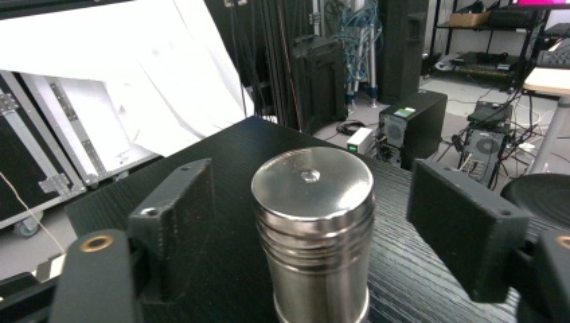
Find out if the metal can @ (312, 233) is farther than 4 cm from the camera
Yes

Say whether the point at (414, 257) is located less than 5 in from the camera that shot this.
No

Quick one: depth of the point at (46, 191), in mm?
Approx. 1524 mm

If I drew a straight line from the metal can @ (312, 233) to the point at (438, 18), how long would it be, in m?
Approx. 3.219 m

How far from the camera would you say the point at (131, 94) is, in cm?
Approx. 154.6 cm

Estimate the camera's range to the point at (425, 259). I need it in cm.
Approx. 15.8 cm

